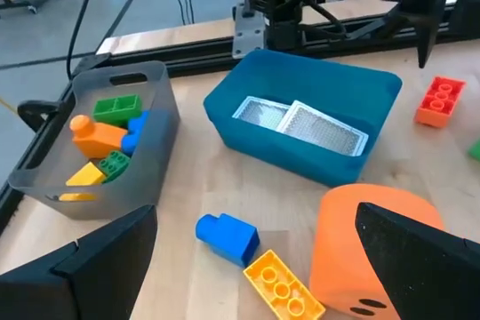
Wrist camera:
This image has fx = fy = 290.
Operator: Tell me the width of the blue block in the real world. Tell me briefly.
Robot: Roughly 0.04 m.
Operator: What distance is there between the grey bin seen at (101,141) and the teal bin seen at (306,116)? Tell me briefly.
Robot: 0.26 m
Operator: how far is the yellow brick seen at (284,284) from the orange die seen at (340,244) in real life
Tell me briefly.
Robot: Best guess: 0.07 m.
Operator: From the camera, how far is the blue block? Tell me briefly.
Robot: Approximately 0.26 m.
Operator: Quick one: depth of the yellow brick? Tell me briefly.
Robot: Approximately 0.24 m.
